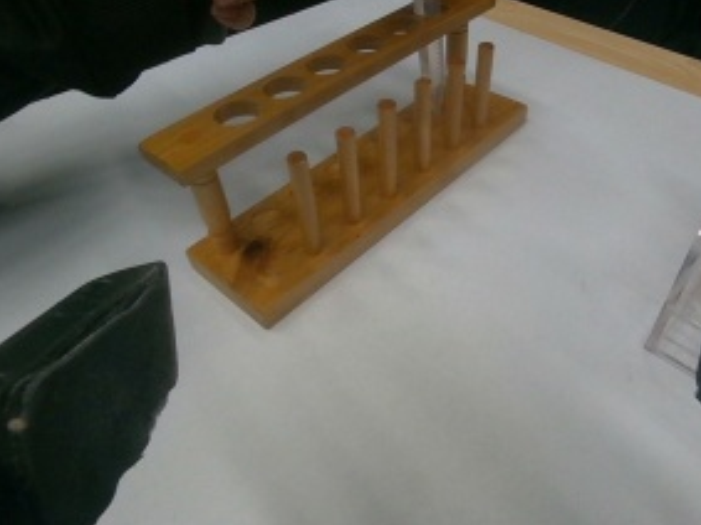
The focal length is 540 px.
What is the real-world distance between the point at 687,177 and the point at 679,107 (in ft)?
0.283

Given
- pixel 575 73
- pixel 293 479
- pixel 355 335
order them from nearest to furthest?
pixel 293 479 < pixel 355 335 < pixel 575 73

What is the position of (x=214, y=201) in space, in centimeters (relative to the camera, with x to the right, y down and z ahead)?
(-6.6, -3.0, 26.5)

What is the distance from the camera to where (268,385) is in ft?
0.822

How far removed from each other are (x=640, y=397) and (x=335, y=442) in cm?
13.2

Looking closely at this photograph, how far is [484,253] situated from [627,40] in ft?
1.139

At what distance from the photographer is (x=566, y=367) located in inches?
9.44

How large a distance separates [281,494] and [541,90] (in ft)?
1.130

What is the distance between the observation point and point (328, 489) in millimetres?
214

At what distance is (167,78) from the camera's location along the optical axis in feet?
1.594

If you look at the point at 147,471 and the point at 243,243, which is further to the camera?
the point at 243,243

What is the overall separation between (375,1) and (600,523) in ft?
1.788

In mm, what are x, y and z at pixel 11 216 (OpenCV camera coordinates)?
(-219, -30, 359)

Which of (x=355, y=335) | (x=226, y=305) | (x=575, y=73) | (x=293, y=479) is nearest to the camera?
(x=293, y=479)

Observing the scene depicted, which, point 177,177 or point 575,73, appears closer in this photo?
point 177,177

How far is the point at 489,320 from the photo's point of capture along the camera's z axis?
0.862 feet

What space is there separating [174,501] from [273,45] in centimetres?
42.7

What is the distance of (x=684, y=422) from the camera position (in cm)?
21.6

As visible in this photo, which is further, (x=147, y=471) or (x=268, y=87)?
(x=268, y=87)

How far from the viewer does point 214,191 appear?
0.857ft

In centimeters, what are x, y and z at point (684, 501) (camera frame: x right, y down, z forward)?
(12.5, 8.9, 19.5)

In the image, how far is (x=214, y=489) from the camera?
0.219 meters

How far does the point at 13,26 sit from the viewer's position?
261 millimetres
